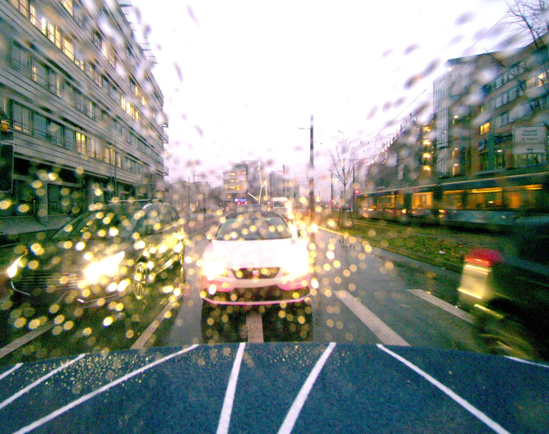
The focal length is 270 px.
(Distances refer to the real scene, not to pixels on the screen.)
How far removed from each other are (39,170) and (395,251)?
19816 mm

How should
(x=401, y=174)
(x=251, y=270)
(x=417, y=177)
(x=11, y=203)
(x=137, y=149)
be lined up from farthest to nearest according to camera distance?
(x=401, y=174)
(x=417, y=177)
(x=137, y=149)
(x=11, y=203)
(x=251, y=270)

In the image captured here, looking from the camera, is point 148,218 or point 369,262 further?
point 369,262

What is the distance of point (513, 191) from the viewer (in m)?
14.3

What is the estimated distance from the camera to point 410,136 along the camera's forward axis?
7417 centimetres

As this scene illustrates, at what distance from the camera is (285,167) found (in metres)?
54.1

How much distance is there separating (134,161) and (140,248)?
30876 millimetres

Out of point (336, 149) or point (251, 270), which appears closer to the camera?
point (251, 270)

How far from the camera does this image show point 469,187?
55.4ft

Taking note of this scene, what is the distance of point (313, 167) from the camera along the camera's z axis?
24.6 m

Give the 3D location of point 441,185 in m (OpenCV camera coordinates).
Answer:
(10.86, -2.10, 19.16)

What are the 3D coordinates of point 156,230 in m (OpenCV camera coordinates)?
(-2.66, 0.31, 5.71)

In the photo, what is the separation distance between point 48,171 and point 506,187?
2706cm

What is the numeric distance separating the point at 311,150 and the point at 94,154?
19004 millimetres

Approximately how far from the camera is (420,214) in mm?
21156

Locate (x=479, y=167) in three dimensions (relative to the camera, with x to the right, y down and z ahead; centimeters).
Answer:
(3617, -893, 5255)

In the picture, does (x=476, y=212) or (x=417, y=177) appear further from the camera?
(x=417, y=177)

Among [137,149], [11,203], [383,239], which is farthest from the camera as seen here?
[137,149]

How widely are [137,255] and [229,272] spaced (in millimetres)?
1810

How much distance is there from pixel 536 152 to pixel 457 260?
26887 mm

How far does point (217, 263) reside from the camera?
402 centimetres

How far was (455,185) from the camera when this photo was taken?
17.9 m

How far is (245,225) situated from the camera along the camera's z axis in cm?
526
